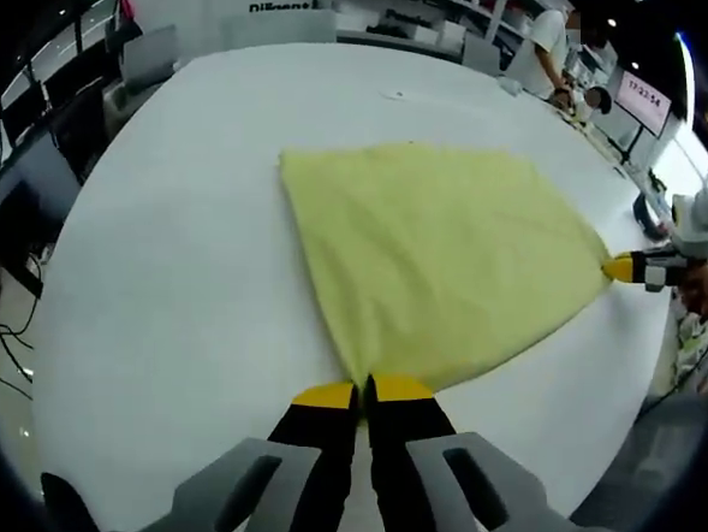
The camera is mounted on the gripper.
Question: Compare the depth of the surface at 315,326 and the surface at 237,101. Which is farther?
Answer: Out of the surface at 315,326 and the surface at 237,101, the one further from the camera is the surface at 237,101.

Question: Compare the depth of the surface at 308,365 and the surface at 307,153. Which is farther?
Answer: Out of the surface at 308,365 and the surface at 307,153, the one further from the camera is the surface at 307,153.

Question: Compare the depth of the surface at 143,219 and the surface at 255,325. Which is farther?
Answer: Out of the surface at 143,219 and the surface at 255,325, the one further from the camera is the surface at 143,219.

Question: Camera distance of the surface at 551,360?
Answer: The camera is separated from the surface at 551,360 by 0.142 m.

